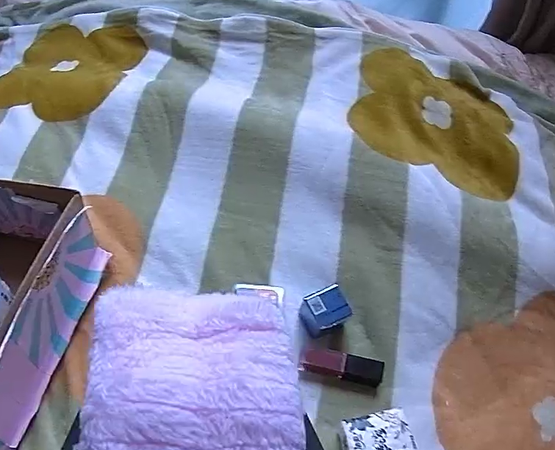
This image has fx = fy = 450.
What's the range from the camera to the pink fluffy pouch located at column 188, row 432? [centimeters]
8.4 cm
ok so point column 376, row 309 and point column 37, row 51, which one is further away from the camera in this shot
point column 37, row 51
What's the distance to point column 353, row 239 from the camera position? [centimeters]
47.3 cm
